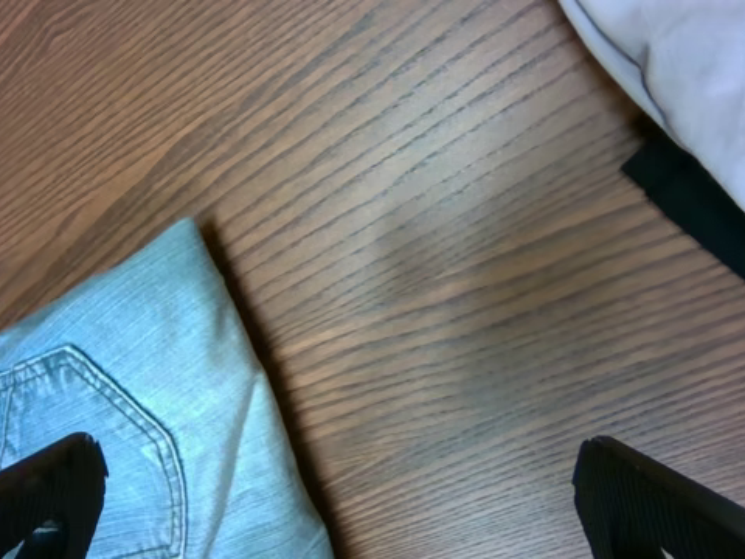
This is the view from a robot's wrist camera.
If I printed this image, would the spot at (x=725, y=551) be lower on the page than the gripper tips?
yes
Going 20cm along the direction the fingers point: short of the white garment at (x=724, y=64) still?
no
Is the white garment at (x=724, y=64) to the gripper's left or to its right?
right
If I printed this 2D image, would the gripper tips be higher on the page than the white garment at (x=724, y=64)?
no
